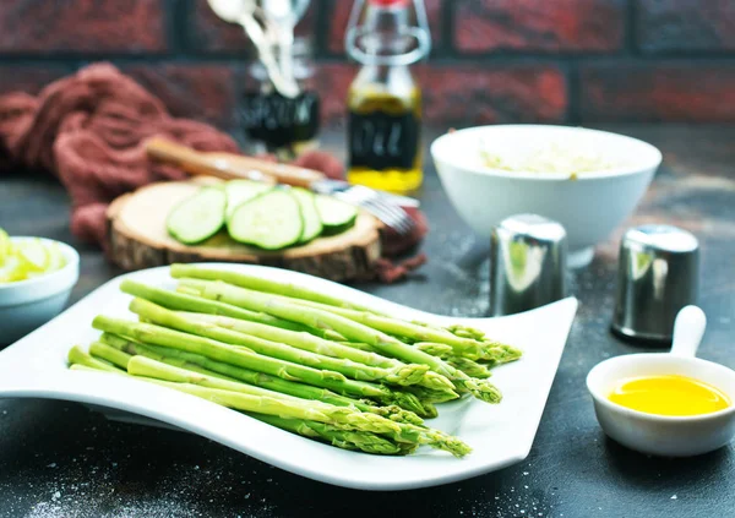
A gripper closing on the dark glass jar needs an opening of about 2.4 inches.
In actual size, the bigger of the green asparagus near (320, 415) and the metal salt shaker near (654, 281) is the green asparagus.
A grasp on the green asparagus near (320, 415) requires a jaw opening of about 0.5 inches.
